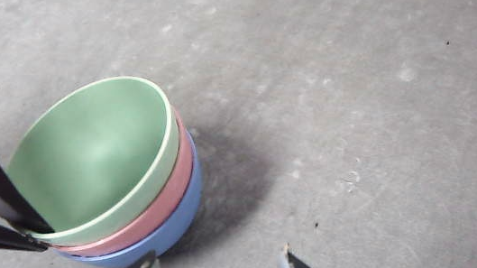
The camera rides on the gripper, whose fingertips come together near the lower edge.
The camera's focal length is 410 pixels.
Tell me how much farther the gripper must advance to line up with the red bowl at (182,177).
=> 170 mm
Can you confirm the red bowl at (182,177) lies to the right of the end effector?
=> No
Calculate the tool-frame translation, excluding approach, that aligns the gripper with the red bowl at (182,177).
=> Left 27 mm and down 34 mm
